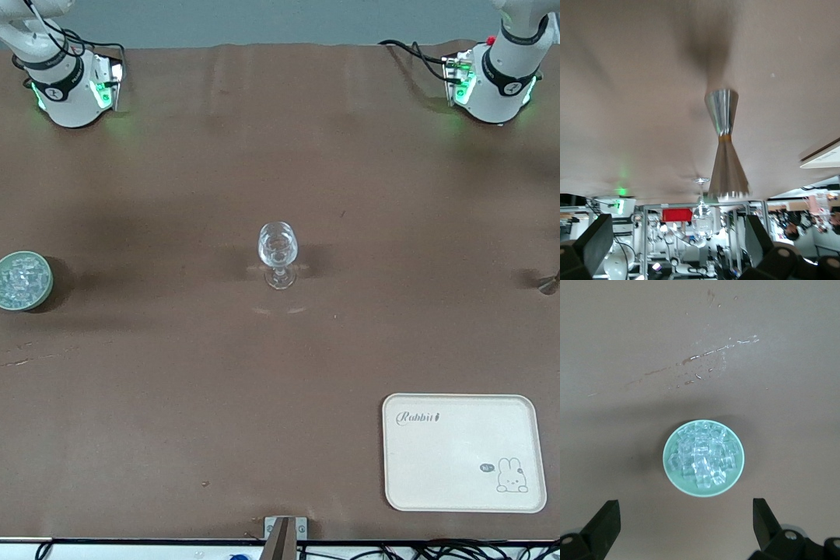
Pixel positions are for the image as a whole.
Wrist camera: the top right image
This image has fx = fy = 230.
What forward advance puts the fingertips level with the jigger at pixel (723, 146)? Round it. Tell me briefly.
Roughly 8 cm ahead of the tips.
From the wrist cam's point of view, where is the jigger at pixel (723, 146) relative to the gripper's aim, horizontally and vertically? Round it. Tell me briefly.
Roughly 4 cm right and 5 cm up.
